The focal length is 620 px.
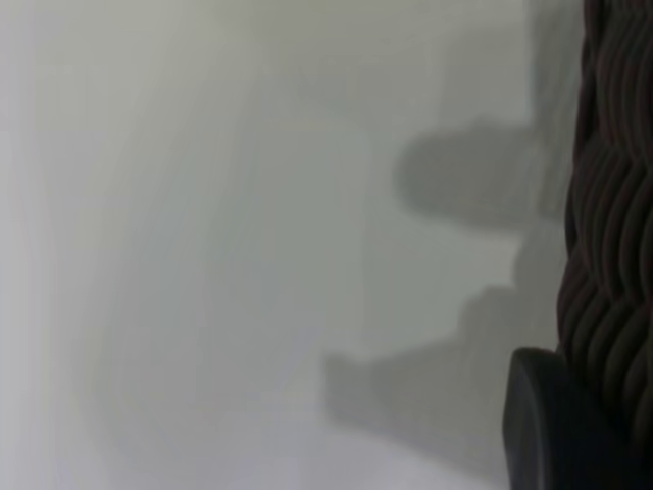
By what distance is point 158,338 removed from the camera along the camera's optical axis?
0.764 feet

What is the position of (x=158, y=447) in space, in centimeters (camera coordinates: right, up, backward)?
(-6.7, -7.5, -24.1)

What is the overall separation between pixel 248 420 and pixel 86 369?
0.225 ft

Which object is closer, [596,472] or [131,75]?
[596,472]

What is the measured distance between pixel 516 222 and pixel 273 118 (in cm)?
8.8

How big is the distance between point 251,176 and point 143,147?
4.2 centimetres

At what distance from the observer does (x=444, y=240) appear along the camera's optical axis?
0.677 ft

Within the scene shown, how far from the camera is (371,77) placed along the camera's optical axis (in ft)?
0.680

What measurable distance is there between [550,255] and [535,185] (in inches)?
0.90

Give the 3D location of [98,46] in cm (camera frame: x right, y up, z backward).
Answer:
(-8.5, 7.5, -22.9)

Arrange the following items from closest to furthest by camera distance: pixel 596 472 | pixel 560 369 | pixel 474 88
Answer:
pixel 596 472
pixel 560 369
pixel 474 88

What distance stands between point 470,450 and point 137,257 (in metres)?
0.137

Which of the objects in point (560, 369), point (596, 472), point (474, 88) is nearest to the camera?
point (596, 472)

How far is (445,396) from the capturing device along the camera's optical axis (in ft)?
0.693

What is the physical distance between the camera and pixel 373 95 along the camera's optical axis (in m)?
0.208

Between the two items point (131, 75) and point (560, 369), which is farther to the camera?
point (131, 75)

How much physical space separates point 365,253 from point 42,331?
133 mm

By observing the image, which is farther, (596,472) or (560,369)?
(560,369)

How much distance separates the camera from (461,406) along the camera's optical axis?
21.0cm

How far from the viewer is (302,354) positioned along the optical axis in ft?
0.728

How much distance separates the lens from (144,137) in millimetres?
226

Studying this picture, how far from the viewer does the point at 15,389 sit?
25.3cm

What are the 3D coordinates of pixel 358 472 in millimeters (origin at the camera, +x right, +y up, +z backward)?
(9, -76, -218)
